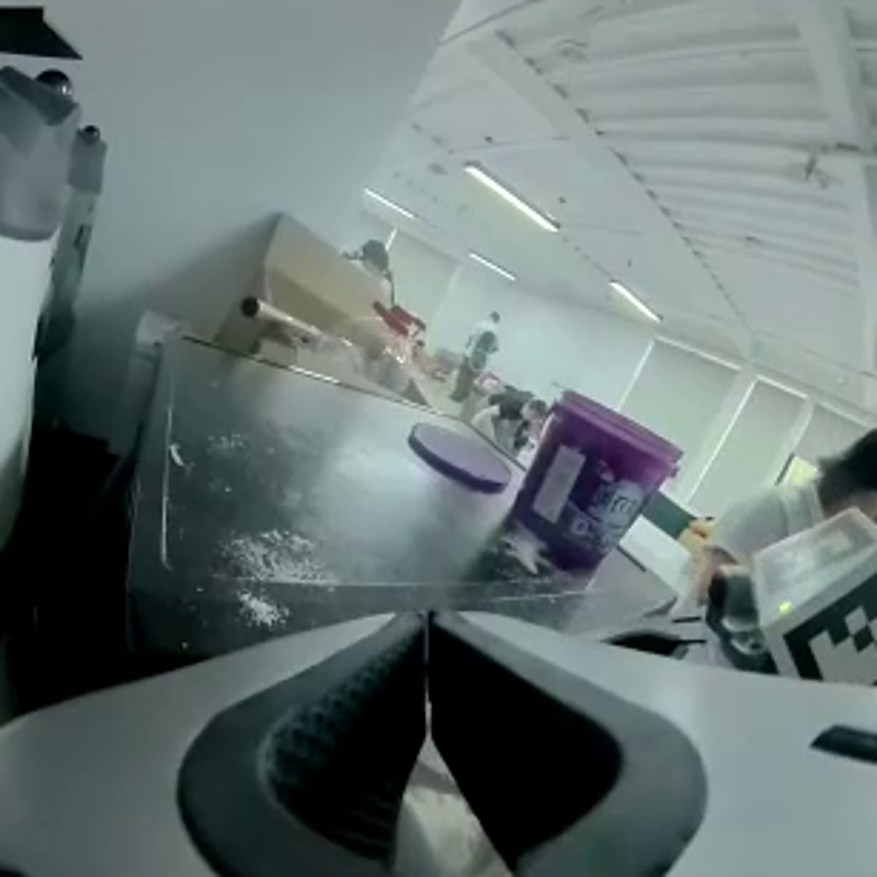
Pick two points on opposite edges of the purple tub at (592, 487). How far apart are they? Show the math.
Actual size ~ 13.4 cm
Opposite edges: (531, 458), (636, 516)
Size in pixels = sqrt((636 - 531)**2 + (516 - 458)**2) = 120 px
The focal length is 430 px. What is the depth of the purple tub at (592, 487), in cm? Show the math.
Depth = focal length * actual size / size in pixels = 430 * 13.4 / 120 = 48.0 cm
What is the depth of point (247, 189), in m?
1.288
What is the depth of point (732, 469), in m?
4.558
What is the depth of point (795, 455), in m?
4.051
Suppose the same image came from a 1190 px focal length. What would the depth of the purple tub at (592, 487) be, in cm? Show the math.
Depth = focal length * actual size / size in pixels = 1190 * 13.4 / 120 = 132.9 cm
